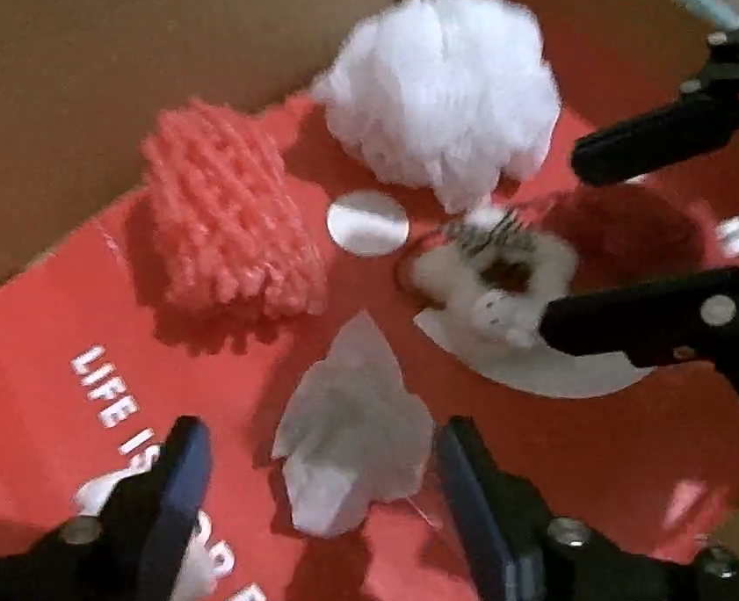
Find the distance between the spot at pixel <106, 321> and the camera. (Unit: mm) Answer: 184
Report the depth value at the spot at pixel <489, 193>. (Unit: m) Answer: 0.210
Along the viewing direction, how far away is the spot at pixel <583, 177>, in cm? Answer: 16.2
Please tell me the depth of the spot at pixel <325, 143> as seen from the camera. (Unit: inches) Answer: 8.7
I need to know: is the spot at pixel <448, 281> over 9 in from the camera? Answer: nope
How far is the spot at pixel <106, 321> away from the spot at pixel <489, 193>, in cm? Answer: 15.7
